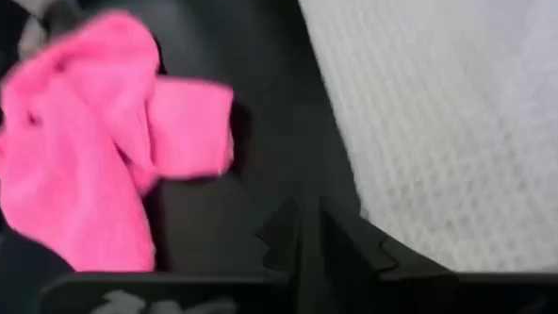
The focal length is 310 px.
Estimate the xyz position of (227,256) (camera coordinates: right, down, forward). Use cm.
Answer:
(-3.1, 5.9, 18.3)

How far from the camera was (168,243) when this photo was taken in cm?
20.2

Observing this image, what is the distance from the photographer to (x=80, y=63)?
0.260 m

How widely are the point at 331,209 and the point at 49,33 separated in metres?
0.404

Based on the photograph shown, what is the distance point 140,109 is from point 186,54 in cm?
6.5

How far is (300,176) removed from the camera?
182 mm

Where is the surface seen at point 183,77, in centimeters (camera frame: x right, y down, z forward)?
(-7.7, -6.4, 24.6)

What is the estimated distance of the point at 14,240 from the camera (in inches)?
9.99

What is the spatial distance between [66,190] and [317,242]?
179 mm

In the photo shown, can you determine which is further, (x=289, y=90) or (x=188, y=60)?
(x=188, y=60)

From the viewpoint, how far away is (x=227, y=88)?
0.225m

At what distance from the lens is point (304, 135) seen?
0.189m

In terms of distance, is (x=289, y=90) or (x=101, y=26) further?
(x=101, y=26)

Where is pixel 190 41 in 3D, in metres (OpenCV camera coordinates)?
(-0.075, -0.098, 0.257)

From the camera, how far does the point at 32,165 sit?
22.7 cm

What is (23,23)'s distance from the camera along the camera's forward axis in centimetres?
212.7

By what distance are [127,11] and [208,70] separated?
5.55 inches

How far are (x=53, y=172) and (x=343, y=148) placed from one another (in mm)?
203

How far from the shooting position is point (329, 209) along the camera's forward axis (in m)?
0.092

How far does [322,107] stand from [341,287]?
0.129 m

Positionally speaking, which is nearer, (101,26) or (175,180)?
(175,180)
